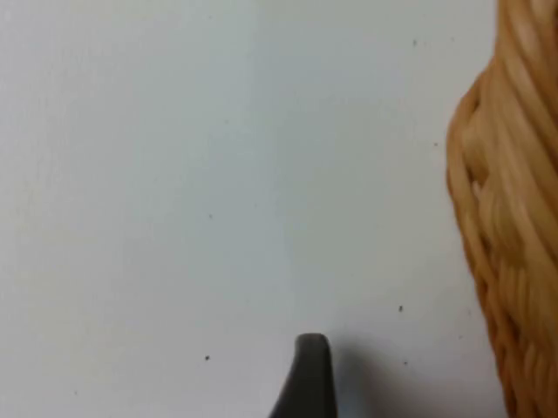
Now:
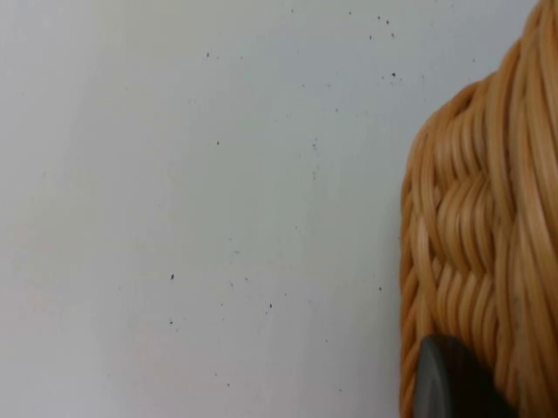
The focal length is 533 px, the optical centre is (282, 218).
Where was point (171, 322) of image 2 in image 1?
[403, 362]
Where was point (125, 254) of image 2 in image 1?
[347, 287]
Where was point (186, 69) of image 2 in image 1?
[393, 63]
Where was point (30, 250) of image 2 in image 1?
[249, 291]
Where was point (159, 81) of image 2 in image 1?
[365, 82]
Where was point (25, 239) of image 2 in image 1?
[244, 280]
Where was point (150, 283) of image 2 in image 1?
[376, 318]
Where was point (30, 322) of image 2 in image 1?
[257, 371]
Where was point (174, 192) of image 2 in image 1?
[393, 209]
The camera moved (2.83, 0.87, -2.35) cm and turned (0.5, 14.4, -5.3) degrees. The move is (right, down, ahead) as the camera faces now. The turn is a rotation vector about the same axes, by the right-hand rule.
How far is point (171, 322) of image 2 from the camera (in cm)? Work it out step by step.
In image 1: (403, 362)
Lens distortion: small
Without the rotation = (403, 362) rotated by (-0.5, -14.4, 5.3) degrees = (254, 368)
Disparity in x = 254 - 171 = 83 px
Pixels from centre = 254 - 282 = -28 px
Depth = (focal length * move right - pixels from centre * move ahead) / disparity = (533 * 2.83 - (-28) * (-2.35)) / 83 = (1508.39 - 65.8) / 83 = 1442.59 / 83 = 17.4 cm
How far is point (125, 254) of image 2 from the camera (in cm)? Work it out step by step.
In image 1: (347, 287)
Lens distortion: small
Without the rotation = (347, 287) rotated by (-0.5, -14.4, 5.3) degrees = (206, 291)
Disparity in x = 206 - 125 = 81 px
Pixels from centre = 206 - 282 = -76 px
Depth = (focal length * move right - pixels from centre * move ahead) / disparity = (533 * 2.83 - (-76) * (-2.35)) / 81 = (1508.39 - 178.6) / 81 = 1329.79 / 81 = 16.4 cm
